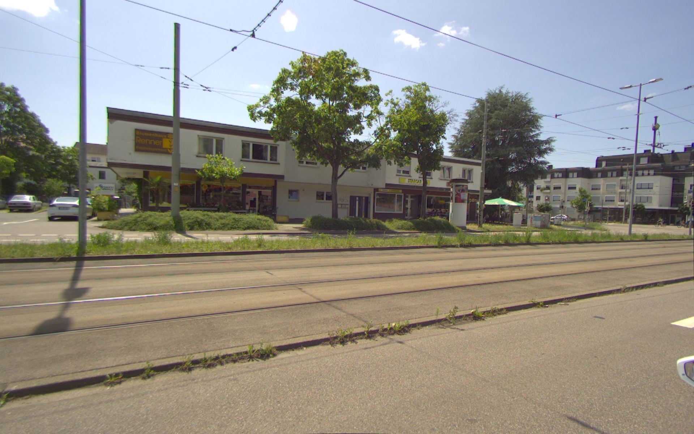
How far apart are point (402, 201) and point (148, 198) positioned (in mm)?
23744

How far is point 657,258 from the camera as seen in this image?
12943mm

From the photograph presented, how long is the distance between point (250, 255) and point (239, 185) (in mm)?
20737

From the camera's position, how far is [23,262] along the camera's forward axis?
772 centimetres

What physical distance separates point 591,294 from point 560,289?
25.4 inches

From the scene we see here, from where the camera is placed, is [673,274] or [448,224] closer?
[673,274]

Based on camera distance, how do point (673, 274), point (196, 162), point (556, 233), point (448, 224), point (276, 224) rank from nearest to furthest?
point (673, 274)
point (556, 233)
point (276, 224)
point (196, 162)
point (448, 224)

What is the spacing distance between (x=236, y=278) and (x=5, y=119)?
49891 millimetres

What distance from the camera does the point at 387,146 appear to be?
23.9m

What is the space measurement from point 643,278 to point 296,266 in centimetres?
852

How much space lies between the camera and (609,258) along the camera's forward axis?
12567 millimetres

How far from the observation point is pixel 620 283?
26.2 feet

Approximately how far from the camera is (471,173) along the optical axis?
1587 inches

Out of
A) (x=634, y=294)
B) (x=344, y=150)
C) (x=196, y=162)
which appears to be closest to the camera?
(x=634, y=294)

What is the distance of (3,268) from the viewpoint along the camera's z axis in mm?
7097

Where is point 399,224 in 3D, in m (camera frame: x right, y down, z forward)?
(3.60, 0.33, 25.91)

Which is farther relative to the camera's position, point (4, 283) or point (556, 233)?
point (556, 233)

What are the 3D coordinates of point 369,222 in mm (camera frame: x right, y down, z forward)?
(1383, 229, 24680)

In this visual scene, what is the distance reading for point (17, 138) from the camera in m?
40.6

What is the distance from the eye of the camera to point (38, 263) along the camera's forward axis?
770cm

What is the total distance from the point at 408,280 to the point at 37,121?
5398 cm

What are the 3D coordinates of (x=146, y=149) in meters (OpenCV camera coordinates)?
(-13.73, -4.58, 24.06)

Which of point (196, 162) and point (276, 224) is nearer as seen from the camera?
point (276, 224)
